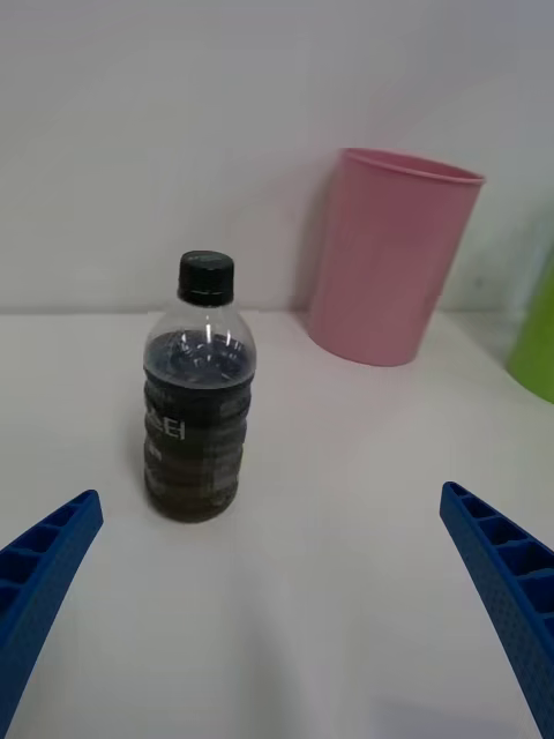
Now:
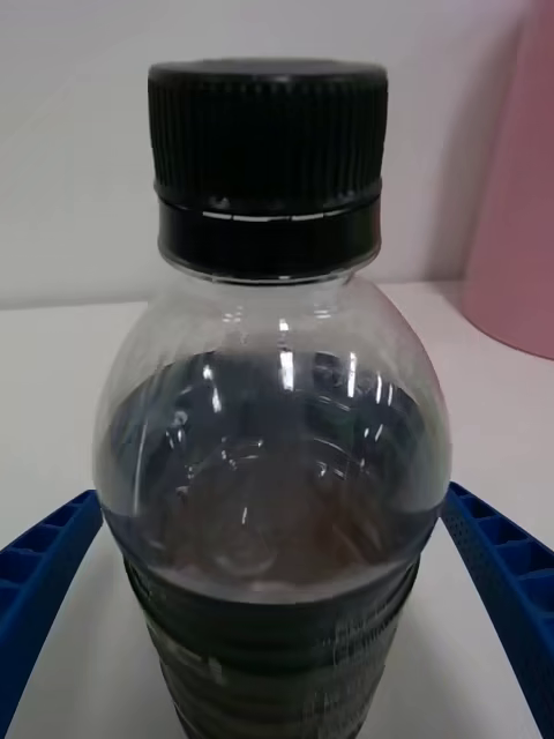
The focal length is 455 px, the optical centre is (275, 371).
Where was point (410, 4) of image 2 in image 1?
[273, 149]
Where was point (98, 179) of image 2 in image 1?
[67, 228]
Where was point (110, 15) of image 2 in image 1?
[89, 134]
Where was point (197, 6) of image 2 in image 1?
[146, 135]
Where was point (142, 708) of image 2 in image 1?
[128, 499]
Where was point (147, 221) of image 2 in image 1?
[98, 258]
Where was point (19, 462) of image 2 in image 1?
[27, 406]
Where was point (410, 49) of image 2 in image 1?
[274, 172]
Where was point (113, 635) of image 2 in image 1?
[108, 477]
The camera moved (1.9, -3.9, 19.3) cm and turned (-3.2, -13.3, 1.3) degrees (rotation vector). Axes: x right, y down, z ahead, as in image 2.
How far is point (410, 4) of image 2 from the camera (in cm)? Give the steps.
In image 1: (273, 149)
Lens distortion: small
Without the rotation = (273, 149) rotated by (3.2, 13.3, -1.3) degrees = (376, 109)
Parallax in y = 109 - 4 = 105 px
Pixels from centre = 109 - 371 = -262 px
Depth = (focal length × move down - pixels from centre × move ahead) / parallax = (455 × (-3.9) - (-262) × 19.3) / 105 = (-1774.5 - (-5056.6)) / 105 = 3282.1 / 105 = 31.3 cm
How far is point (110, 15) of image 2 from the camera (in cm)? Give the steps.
In image 1: (89, 134)
Lens distortion: small
Without the rotation = (89, 134) rotated by (3.2, 13.3, -1.3) degrees = (195, 121)
Parallax in y = 121 - 15 = 106 px
Pixels from centre = 121 - 371 = -250 px
Depth = (focal length × move down - pixels from centre × move ahead) / parallax = (455 × (-3.9) - (-250) × 19.3) / 106 = (-1774.5 - (-4825)) / 106 = 3050.5 / 106 = 28.8 cm
